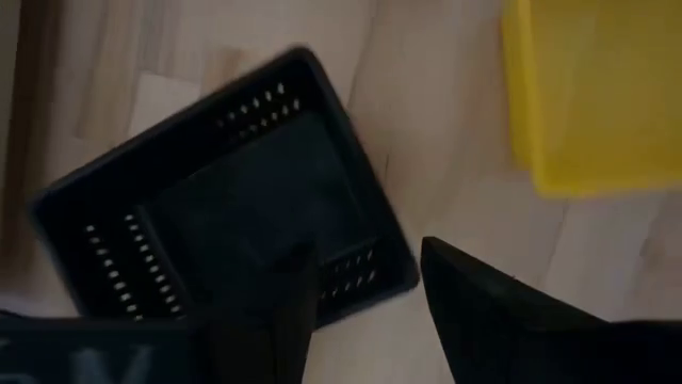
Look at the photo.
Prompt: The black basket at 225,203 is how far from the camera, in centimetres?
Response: 22cm

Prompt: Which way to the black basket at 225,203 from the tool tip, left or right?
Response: Left

